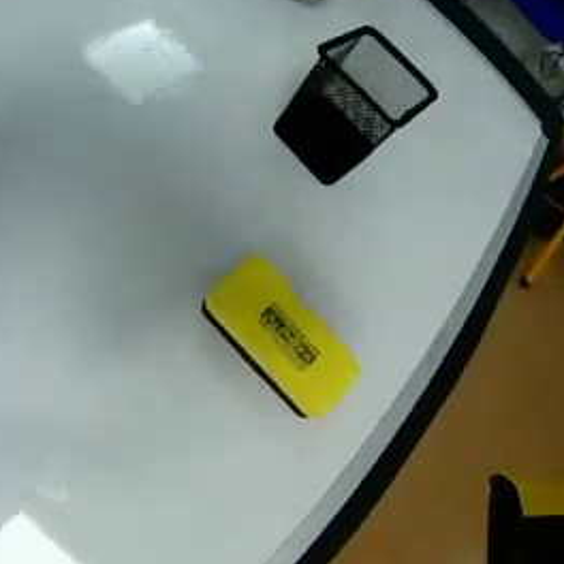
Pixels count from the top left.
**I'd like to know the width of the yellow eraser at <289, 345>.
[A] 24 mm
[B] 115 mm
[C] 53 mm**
C

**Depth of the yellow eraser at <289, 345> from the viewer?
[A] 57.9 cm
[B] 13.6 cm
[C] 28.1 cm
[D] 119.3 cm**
C

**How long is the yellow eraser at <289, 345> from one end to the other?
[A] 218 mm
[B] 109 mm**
B

